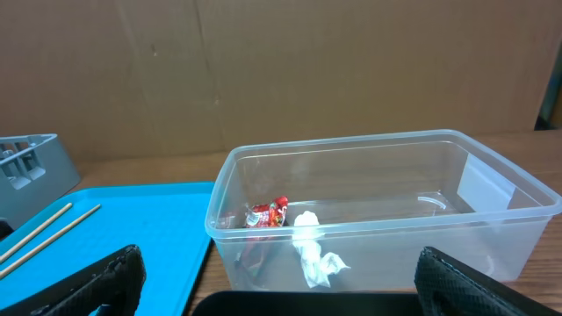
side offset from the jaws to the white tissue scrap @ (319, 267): 3.9 cm right.
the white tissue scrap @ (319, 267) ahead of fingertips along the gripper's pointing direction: 13.8 cm.
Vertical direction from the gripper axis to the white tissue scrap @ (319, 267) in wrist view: Down.
